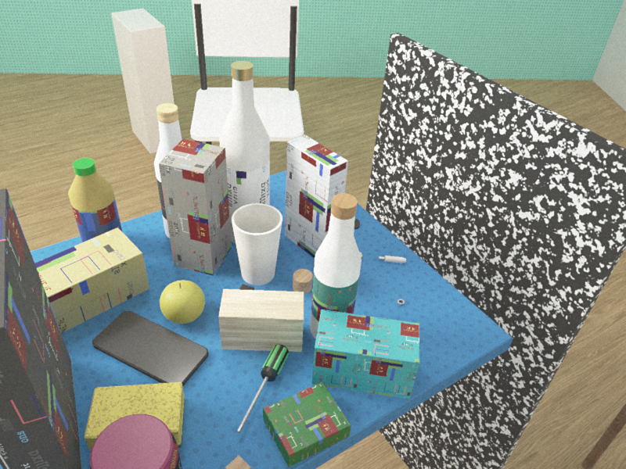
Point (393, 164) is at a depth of forty-seven inches.
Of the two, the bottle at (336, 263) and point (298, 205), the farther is point (298, 205).
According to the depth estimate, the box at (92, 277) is thirty inches from the camera.
